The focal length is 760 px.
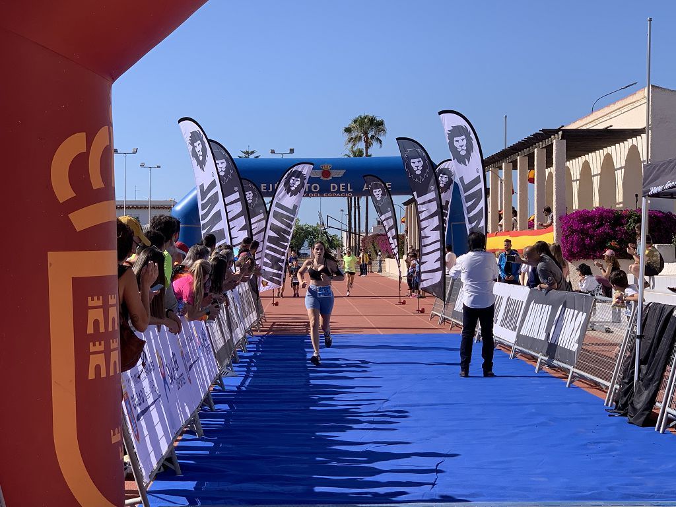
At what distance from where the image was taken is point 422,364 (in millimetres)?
11367

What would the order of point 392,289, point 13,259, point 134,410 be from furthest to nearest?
point 392,289, point 134,410, point 13,259

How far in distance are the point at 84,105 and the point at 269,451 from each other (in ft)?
12.3

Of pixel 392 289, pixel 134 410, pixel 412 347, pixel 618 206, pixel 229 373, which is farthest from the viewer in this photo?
pixel 392 289

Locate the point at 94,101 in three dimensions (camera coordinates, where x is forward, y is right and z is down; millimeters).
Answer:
(3678, -1179, -738)

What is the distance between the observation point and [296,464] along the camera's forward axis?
6.01 m

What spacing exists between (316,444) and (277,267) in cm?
1138

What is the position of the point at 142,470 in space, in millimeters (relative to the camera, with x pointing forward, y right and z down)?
(4734, -1217, 1353)

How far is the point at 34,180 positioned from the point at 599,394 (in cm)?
749

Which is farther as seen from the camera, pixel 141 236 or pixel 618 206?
pixel 618 206

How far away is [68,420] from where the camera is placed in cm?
345

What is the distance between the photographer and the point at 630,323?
8.09 m

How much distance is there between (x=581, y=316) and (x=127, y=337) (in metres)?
6.55

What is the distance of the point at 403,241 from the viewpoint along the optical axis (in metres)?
58.9

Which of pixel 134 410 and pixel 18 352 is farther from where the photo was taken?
pixel 134 410

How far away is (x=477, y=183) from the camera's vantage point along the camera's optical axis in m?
14.3

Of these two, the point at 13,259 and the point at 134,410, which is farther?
the point at 134,410

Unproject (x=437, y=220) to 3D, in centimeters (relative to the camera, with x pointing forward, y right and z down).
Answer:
(1541, 202, -68)

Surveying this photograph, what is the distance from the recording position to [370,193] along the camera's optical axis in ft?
90.5

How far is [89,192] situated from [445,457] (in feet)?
12.7

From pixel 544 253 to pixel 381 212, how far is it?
14.8 metres

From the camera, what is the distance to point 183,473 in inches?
226

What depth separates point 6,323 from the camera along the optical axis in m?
3.17
